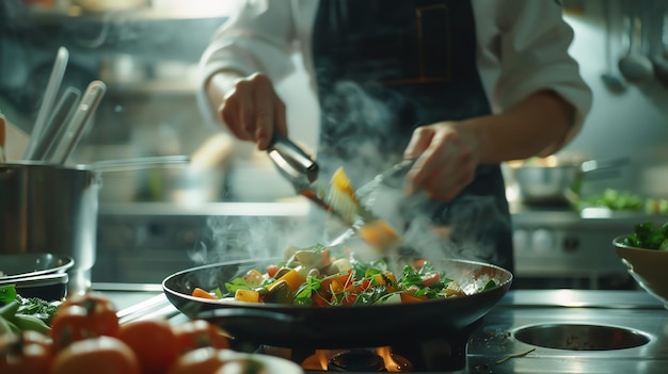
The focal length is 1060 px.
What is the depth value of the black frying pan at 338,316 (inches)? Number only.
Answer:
36.2
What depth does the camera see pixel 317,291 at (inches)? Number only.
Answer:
42.1
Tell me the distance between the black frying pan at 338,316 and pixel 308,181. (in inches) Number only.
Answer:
11.5
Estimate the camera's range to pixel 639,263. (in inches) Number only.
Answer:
43.6
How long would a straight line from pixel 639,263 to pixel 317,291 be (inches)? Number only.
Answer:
13.3
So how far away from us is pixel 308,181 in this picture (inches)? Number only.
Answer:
46.6
